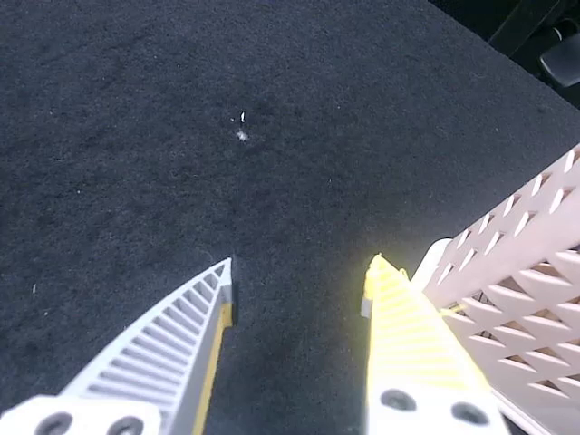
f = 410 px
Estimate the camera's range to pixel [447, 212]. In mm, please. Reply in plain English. The z-distance from the camera to pixel [447, 212] is 253 mm.
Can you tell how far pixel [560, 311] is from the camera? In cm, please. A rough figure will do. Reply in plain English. Pixel [560, 311] is at a depth of 13 cm.
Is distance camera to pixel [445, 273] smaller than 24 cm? yes
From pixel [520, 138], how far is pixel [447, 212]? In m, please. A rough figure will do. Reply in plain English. The 3D distance between pixel [520, 138] and pixel [447, 212] comes to 0.12 m.
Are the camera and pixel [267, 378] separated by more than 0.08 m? yes
